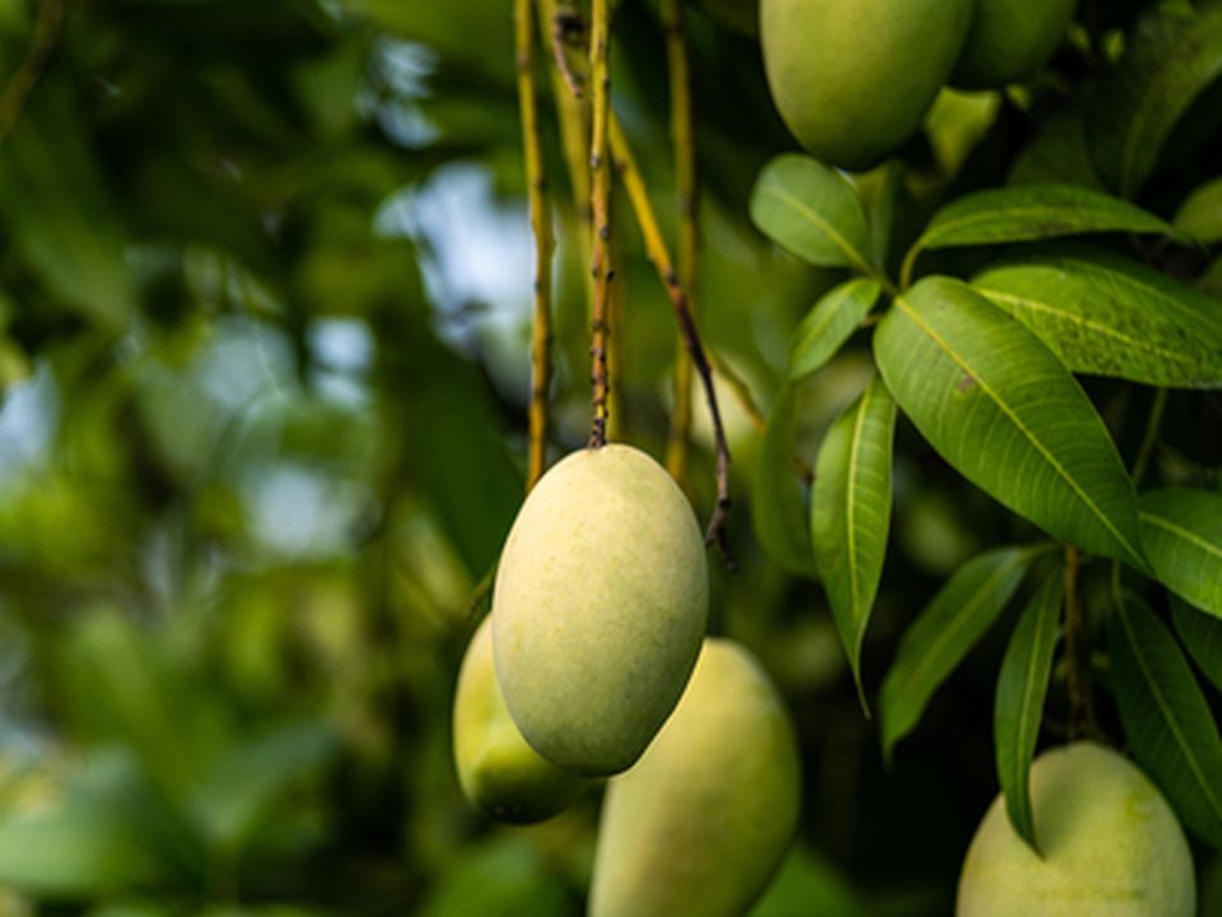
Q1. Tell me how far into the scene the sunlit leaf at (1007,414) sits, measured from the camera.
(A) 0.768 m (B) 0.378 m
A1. A

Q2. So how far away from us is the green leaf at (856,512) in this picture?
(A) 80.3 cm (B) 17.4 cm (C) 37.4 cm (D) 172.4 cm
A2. A

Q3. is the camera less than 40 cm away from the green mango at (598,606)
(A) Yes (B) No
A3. B

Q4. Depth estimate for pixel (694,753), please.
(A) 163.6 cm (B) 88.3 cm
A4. B

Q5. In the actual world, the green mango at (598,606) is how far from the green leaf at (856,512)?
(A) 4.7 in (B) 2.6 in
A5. A

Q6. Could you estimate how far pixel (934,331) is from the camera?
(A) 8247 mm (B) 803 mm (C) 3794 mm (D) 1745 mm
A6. B

